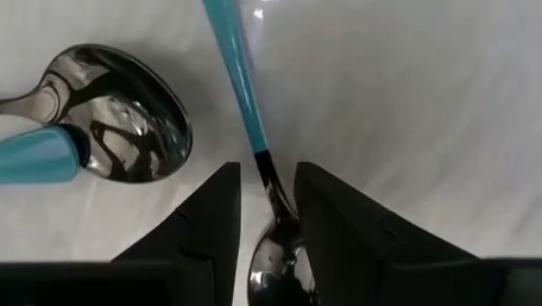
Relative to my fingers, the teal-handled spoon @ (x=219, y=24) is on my left.
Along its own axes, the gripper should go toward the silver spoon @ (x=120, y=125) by 4.2cm to the left and 1.8cm up.
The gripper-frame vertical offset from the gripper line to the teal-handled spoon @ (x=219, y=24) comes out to 4.4cm up.
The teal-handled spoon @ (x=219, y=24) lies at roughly 9.7cm from the camera.
